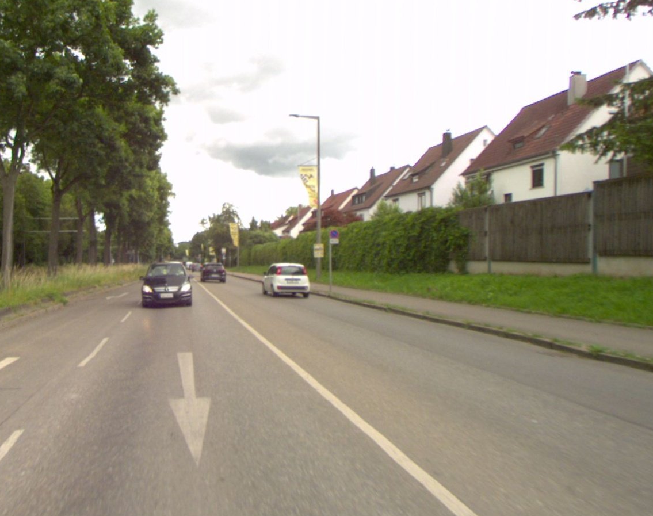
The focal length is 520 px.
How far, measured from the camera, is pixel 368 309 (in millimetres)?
19494

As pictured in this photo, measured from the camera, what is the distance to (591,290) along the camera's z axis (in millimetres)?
16269

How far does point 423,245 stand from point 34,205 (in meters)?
45.8

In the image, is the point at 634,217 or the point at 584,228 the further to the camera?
the point at 584,228

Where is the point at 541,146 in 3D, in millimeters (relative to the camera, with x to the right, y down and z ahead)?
(12516, -6981, 38759)

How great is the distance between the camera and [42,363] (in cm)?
789

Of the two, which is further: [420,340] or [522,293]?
[522,293]

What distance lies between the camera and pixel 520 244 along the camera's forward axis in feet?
67.5

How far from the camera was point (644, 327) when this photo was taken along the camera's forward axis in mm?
12847

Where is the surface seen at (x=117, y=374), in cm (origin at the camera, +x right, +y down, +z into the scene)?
(-312, 175, 726)

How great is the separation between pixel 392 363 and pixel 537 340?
13.1 feet

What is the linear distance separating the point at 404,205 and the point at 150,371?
166 ft

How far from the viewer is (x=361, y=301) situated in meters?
22.5

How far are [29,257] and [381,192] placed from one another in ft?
159

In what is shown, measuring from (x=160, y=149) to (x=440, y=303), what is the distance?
14.7 meters

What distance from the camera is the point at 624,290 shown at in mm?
15071

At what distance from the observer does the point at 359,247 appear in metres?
34.1

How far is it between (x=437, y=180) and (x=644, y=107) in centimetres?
3414

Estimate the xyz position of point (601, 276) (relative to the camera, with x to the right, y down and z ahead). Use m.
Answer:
(7.07, 0.53, 17.36)

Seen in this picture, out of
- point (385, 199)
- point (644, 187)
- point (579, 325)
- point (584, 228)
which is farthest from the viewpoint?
point (385, 199)

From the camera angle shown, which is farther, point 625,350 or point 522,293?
point 522,293

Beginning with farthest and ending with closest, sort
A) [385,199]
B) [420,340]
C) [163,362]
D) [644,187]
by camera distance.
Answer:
[385,199], [644,187], [420,340], [163,362]

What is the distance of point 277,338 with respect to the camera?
37.9 ft
